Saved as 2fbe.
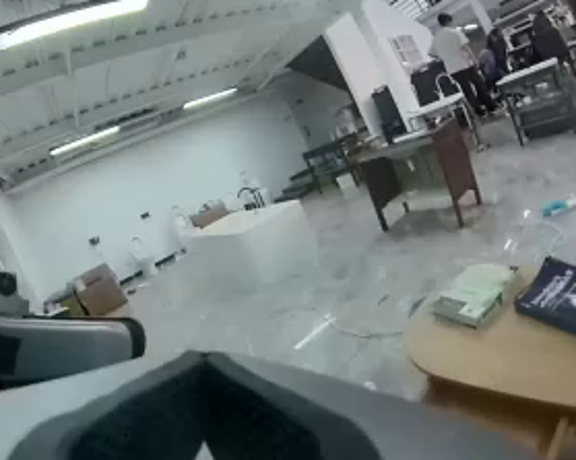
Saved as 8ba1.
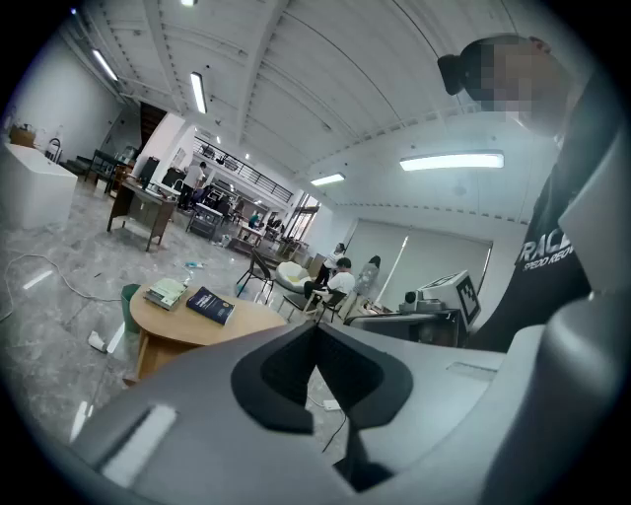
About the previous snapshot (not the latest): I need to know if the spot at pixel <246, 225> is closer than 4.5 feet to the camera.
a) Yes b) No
b
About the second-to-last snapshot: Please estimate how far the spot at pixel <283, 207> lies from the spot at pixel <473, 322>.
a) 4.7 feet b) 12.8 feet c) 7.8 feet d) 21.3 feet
c
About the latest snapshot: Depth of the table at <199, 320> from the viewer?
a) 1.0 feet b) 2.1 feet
b
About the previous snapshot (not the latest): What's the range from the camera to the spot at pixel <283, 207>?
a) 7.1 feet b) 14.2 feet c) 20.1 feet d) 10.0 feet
d
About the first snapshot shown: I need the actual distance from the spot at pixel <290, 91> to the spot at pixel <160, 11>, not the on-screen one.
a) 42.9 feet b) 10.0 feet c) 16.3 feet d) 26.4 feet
b
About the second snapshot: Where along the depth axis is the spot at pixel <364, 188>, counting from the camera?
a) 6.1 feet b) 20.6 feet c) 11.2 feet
c
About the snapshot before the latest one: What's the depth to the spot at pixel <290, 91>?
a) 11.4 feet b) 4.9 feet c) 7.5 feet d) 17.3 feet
d
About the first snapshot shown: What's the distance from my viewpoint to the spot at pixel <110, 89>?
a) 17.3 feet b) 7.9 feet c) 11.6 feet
c
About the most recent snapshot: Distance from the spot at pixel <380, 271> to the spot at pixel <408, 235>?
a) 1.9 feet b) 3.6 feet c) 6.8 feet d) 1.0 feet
b
